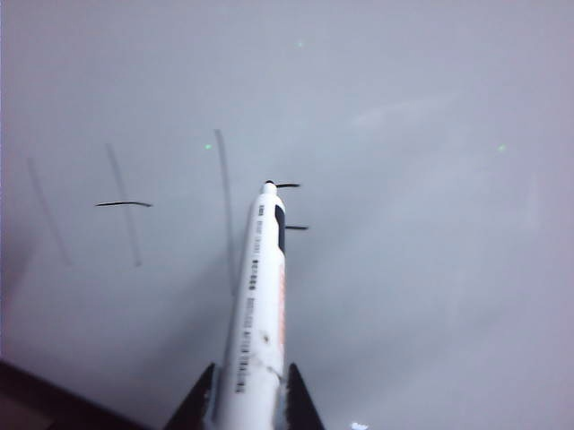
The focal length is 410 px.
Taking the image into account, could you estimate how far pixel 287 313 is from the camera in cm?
29.0

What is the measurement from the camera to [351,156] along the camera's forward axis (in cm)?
21.9

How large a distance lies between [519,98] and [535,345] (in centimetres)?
13.1

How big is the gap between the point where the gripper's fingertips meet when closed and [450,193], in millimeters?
148

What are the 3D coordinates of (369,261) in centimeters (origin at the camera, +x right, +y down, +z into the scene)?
(4.6, 2.8, 24.2)

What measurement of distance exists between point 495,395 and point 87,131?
323 millimetres

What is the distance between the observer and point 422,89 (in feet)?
0.626

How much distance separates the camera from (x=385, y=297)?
0.813 ft

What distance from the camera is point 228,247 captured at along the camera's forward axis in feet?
0.942

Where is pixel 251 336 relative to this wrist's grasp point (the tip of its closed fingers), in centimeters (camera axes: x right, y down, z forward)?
(-0.1, -0.7, 0.6)

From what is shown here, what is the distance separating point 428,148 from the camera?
200 mm

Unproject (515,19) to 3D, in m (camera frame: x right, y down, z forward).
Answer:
(0.090, -0.079, 0.166)

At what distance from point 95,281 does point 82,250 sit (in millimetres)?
33

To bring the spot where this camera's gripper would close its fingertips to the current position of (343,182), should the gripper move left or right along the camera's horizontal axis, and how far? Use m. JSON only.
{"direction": "right", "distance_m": 0.037}

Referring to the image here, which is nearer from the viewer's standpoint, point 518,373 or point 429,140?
point 429,140

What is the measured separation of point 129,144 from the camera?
28.6 centimetres

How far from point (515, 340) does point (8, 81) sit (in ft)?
1.278

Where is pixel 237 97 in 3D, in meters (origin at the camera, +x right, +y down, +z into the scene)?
(-0.032, -0.067, 0.234)

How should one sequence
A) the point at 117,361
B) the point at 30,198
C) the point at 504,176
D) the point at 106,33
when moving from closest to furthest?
the point at 504,176
the point at 106,33
the point at 30,198
the point at 117,361

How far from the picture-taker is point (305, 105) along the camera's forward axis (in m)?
0.219

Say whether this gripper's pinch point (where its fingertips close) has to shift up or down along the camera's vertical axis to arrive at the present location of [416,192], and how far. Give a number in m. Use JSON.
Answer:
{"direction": "up", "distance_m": 0.048}

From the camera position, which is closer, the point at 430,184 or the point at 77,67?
the point at 430,184

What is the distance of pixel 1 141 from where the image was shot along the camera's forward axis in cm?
34.8

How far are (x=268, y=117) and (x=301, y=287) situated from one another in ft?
0.373

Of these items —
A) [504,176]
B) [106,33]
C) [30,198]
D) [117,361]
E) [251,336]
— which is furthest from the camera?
[117,361]

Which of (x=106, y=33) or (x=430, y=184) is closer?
(x=430, y=184)
